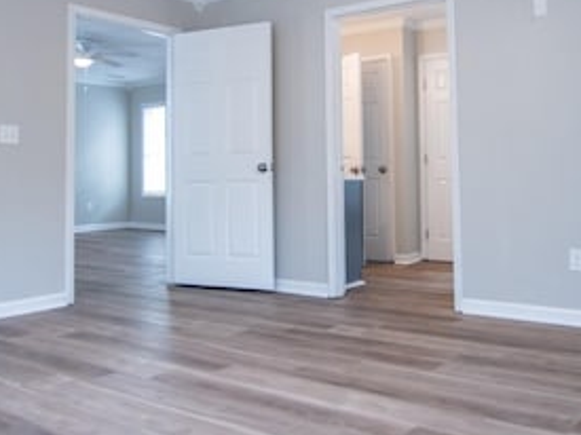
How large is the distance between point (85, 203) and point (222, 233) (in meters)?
6.47

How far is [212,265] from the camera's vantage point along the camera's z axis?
506 centimetres

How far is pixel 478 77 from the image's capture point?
12.6ft

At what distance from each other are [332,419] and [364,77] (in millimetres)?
4851

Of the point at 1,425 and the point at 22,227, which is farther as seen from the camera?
the point at 22,227

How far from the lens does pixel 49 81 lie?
4356mm

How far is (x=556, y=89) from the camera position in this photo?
3560 mm

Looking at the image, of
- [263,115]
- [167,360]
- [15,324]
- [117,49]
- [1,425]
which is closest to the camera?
[1,425]

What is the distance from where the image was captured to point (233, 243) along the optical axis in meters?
4.94

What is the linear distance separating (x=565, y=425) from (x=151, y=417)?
4.79 ft

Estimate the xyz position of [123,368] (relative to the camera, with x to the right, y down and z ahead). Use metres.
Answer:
(-0.75, 0.67, 3.02)

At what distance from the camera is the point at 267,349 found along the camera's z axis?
3.27 meters

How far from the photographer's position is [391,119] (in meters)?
6.41

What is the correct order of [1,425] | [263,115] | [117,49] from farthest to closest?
[117,49] → [263,115] → [1,425]

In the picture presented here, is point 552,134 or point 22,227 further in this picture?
point 22,227

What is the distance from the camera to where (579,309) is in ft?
11.7

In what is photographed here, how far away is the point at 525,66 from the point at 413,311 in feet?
5.57

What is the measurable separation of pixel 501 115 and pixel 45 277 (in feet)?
10.5

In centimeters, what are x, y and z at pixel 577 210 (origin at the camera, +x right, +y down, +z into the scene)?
(166, -5, 354)

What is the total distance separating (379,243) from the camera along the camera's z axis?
6468 millimetres

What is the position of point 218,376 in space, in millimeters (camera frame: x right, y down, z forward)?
(-304, 680, 2854)

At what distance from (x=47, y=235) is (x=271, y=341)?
75.3 inches
